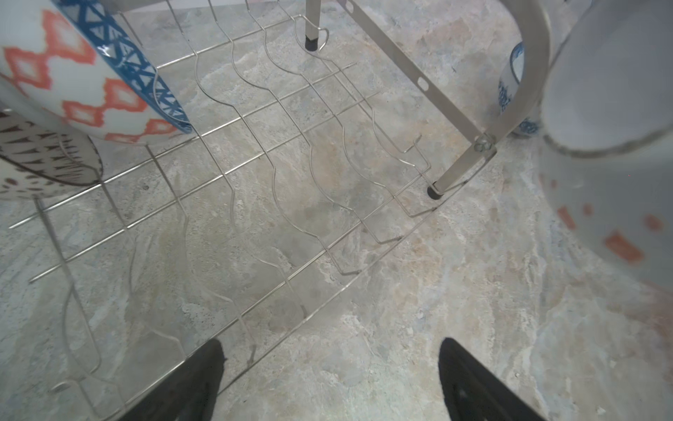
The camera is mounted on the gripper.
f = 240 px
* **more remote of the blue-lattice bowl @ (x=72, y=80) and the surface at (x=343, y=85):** The surface at (x=343, y=85)
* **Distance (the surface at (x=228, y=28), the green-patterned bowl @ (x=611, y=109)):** 360mm
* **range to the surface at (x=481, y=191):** 259mm
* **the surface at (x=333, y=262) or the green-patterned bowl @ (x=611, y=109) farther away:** The surface at (x=333, y=262)
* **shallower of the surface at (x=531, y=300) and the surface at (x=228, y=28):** The surface at (x=531, y=300)
